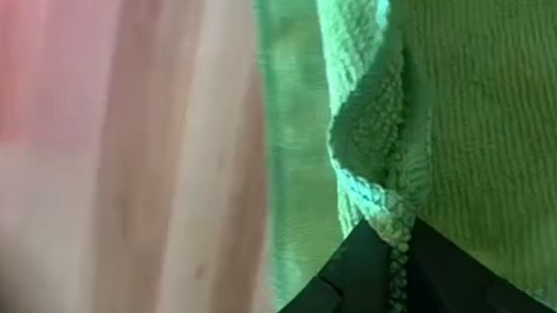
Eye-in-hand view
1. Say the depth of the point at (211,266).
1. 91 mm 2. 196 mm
2
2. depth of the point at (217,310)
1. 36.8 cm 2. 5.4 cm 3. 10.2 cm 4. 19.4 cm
4
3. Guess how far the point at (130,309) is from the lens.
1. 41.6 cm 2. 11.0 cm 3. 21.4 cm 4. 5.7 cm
3
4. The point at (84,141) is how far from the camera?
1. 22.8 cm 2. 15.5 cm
1
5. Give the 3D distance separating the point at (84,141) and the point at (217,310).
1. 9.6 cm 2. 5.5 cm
1
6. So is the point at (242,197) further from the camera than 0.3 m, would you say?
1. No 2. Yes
1
